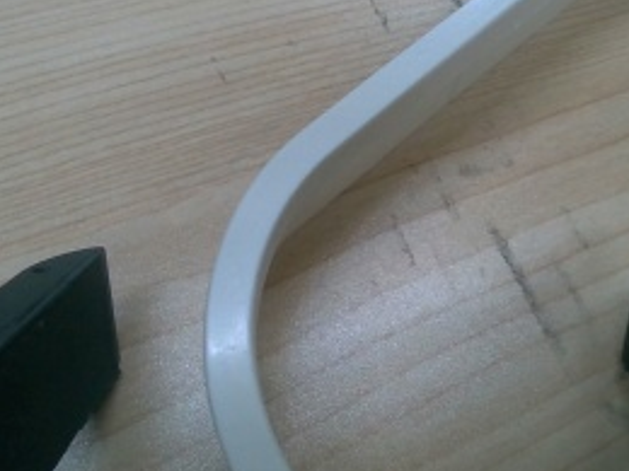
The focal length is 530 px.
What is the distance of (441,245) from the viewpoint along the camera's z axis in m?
0.108

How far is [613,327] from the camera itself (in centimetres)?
10.2

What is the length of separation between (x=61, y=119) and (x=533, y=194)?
0.347 ft

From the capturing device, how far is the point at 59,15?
130 millimetres

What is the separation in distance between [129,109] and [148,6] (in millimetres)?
32

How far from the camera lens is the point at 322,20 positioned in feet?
0.430

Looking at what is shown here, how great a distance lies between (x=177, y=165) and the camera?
0.114 metres

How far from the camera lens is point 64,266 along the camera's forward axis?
0.254 feet

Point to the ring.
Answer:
(250, 247)

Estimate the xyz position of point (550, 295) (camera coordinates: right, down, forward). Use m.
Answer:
(0.047, 0.012, 0.104)

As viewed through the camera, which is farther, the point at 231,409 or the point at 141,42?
the point at 141,42

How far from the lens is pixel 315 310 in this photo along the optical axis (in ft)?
0.334

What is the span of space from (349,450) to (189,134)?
7.4cm

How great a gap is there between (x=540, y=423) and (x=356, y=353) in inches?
1.39

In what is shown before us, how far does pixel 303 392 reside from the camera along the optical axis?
9.6 centimetres

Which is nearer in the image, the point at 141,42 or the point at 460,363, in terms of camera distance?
the point at 460,363

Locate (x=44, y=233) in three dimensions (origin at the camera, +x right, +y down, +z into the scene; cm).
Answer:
(-5.5, -0.1, 10.7)

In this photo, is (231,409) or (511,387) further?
(511,387)
